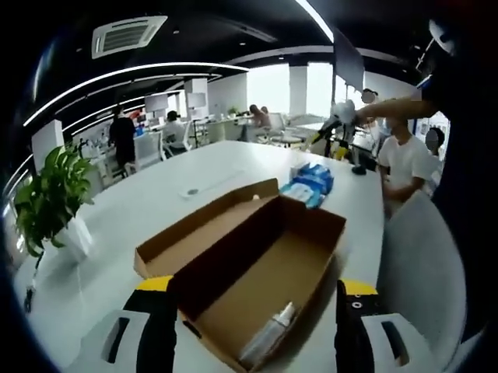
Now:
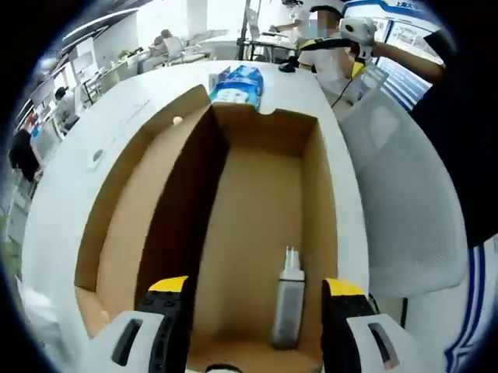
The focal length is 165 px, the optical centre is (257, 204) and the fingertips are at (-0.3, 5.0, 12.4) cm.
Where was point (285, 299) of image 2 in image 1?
[267, 332]
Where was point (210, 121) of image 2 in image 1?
[275, 206]
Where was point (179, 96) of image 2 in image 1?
[261, 181]
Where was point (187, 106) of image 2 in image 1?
[265, 191]
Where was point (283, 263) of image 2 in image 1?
[280, 311]
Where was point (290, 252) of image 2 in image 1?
[288, 306]
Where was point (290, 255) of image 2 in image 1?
[287, 308]
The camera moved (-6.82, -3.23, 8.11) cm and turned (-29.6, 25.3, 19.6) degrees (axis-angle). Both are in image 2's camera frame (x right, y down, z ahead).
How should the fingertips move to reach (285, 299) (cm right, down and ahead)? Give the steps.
In image 1: (267, 332)
Lens distortion: too large to triangulate
Depth ≈ 15.0 cm
Right of the camera ≈ 3.0 cm
Down from the camera ≈ 9.9 cm
Offset = (right, down, depth) - fingertips = (3.0, 9.9, 15.0) - (-0.3, 5.0, 12.4) = (3.3, 4.9, 2.6) cm
Between the fingers? no
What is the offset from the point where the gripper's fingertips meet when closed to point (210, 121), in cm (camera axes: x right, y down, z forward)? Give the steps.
In image 1: (275, 206)
Lens distortion: too large to triangulate
Depth ≈ 20.3 cm
Right of the camera ≈ -6.6 cm
Down from the camera ≈ -11.6 cm
Offset = (right, down, depth) - fingertips = (-6.6, -11.6, 20.3) - (-0.3, 5.0, 12.4) = (-6.3, -16.6, 7.9) cm
Between the fingers? no
